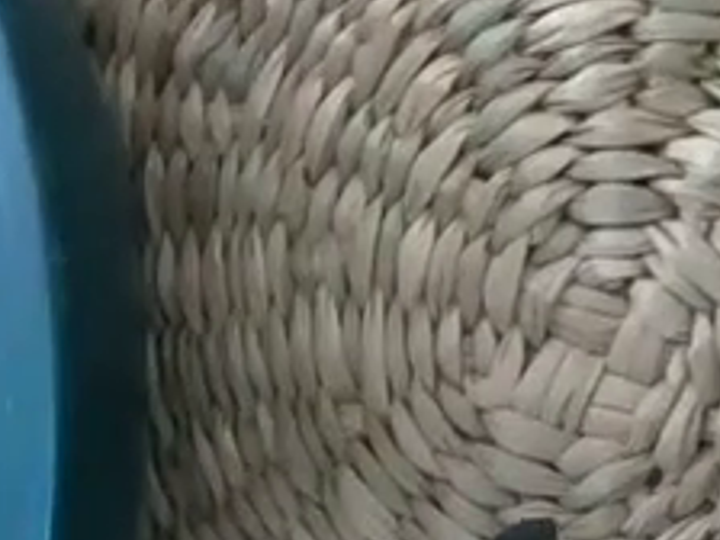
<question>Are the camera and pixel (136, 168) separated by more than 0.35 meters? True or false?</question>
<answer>false</answer>
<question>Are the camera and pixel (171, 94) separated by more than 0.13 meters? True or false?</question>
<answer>true</answer>
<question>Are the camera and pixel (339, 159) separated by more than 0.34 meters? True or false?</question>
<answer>false</answer>
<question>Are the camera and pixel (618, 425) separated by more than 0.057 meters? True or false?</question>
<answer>true</answer>
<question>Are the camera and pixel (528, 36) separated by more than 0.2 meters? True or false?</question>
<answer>false</answer>
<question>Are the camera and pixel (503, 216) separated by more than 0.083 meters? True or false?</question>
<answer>true</answer>
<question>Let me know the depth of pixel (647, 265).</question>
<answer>about 0.12 meters</answer>
